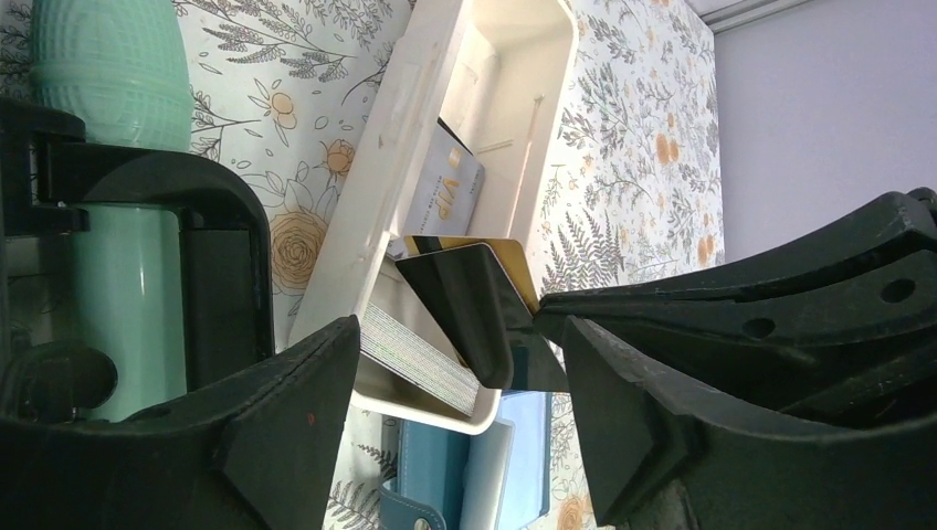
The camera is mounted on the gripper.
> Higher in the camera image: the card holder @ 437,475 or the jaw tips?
the jaw tips
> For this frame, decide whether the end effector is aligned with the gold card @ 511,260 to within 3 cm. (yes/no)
yes
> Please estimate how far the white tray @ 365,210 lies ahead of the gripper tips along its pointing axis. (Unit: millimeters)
about 79 mm
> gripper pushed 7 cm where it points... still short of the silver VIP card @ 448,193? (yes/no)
yes
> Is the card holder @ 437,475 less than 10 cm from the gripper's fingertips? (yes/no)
no
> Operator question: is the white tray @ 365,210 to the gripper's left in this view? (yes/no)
yes
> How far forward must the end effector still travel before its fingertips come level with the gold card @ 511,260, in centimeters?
about 3.7 cm
